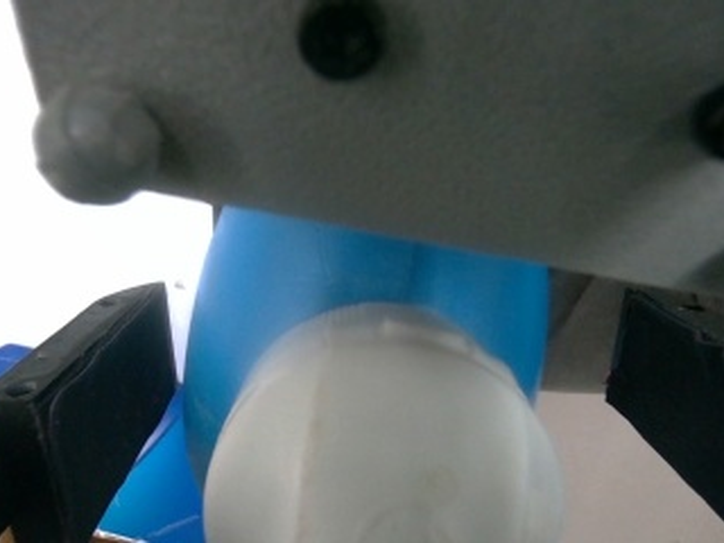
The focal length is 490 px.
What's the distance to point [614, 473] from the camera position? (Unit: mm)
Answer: 1135 millimeters
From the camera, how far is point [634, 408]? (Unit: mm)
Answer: 91 millimeters
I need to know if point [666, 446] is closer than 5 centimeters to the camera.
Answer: nope
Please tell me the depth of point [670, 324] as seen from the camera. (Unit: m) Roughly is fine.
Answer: 0.08 meters
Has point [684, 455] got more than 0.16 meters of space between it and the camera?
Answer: nope
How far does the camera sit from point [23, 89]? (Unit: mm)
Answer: 336 millimeters
